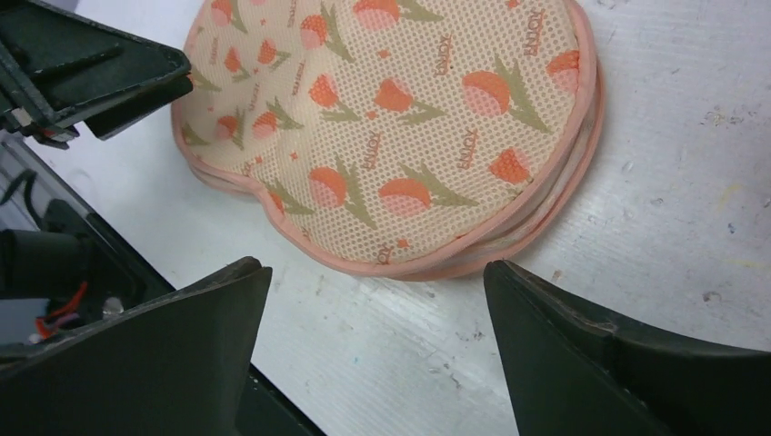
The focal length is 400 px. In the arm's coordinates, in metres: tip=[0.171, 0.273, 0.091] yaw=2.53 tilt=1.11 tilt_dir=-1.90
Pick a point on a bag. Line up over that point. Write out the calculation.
Bag: at (397, 115)
Spot straight below the gripper: (431, 270)
Gap right in the picture ≈ -0.019 m
Gap up in the picture ≈ 0.088 m
Picture right, in the arm's axes = (cos(yaw), sin(yaw)) = (cos(2.53), sin(2.53)) = (-0.819, 0.574)
Picture up, in the arm's axes = (-sin(yaw), cos(yaw)) = (-0.574, -0.819)
Move = gap right × picture right + gap up × picture up = -0.019 × (-0.819, 0.574) + 0.088 × (-0.574, -0.819) = (-0.035, -0.083) m
Goal = tip + move = (0.171, 0.273) + (-0.035, -0.083) = (0.136, 0.190) m
Distance to move = √((-0.035)² + (-0.083)²) = 0.090 m
Already lined up (within 0.02 m)? 0.090 ≥ 0.02, so no
